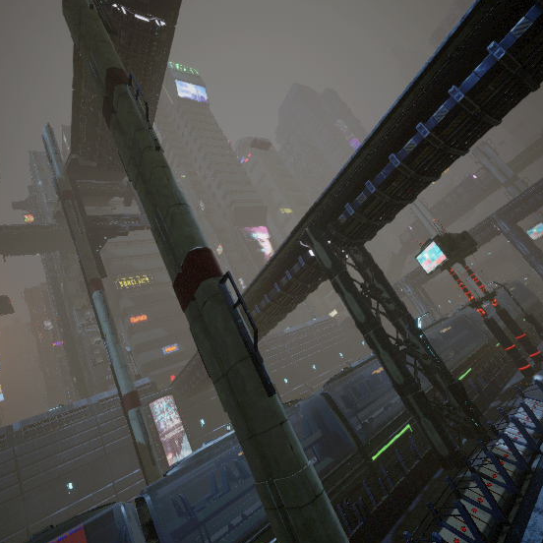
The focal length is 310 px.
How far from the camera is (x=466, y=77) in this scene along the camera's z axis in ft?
33.7

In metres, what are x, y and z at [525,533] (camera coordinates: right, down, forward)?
(6.06, 6.25, 7.19)

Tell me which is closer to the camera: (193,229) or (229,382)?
(229,382)

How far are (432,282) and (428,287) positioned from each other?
3385 mm

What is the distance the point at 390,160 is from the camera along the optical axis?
12.1 metres

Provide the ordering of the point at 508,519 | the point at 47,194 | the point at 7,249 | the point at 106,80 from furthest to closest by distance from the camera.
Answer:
the point at 47,194
the point at 7,249
the point at 106,80
the point at 508,519

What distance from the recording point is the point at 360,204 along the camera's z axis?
13532 mm

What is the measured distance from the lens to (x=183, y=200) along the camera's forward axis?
1050 cm

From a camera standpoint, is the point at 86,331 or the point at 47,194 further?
the point at 47,194

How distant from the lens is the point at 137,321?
46305mm

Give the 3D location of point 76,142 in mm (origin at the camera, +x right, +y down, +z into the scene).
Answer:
(-15659, -10344, 25916)

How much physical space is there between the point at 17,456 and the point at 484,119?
37.7 m

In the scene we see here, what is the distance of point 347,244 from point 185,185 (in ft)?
210

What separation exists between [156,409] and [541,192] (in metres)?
44.9

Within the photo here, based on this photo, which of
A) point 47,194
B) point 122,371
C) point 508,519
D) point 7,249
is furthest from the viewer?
point 47,194

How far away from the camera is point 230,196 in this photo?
7055cm

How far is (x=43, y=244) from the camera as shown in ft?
146

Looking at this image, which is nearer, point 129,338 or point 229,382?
point 229,382

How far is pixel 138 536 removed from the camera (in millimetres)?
26184

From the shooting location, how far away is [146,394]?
1294 inches

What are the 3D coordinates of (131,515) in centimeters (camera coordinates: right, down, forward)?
(-1203, 2105, 2659)

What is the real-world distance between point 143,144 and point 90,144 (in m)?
18.5

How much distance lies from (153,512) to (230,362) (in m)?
5.13
